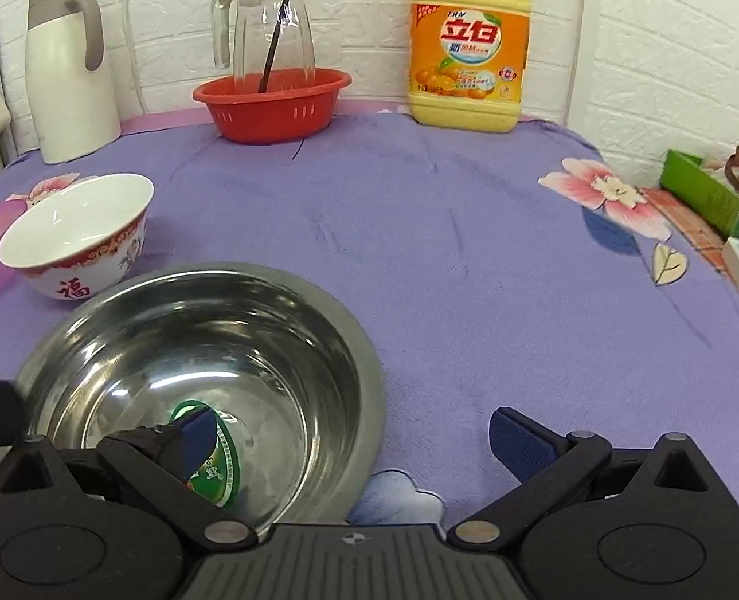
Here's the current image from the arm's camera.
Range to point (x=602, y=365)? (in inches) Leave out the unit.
7.7

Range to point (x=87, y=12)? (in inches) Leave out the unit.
13.4

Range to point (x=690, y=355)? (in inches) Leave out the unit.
7.7

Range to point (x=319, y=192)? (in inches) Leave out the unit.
13.2

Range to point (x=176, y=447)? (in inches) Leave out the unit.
3.5

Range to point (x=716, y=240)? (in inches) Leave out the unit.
18.2

